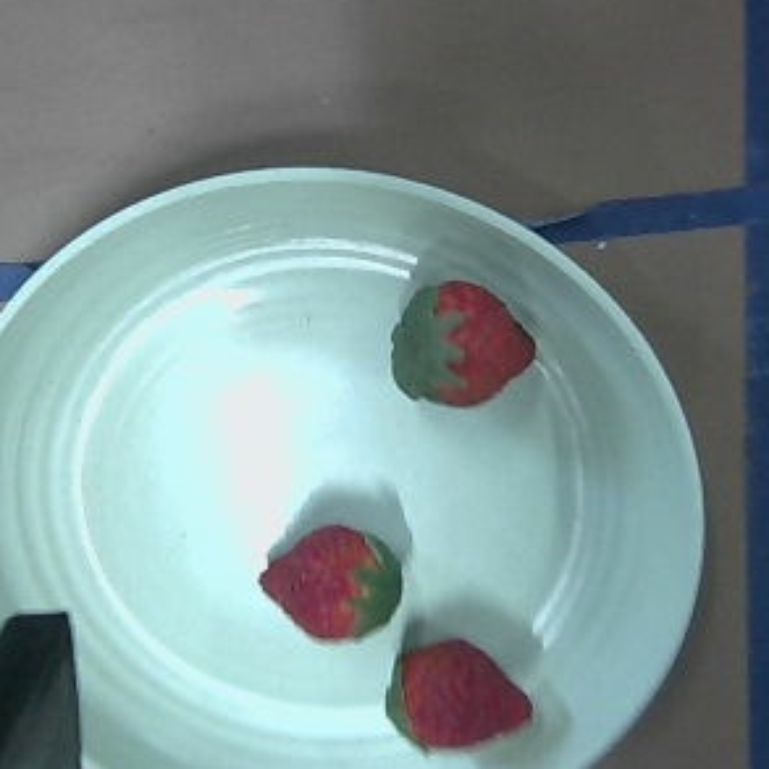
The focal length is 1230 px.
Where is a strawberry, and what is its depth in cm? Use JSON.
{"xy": [457, 339], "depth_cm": 28.6}
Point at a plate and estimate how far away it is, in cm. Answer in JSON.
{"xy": [179, 402], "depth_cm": 32.8}
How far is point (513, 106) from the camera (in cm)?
30.1
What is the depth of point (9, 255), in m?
0.322
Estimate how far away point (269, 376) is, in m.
0.324
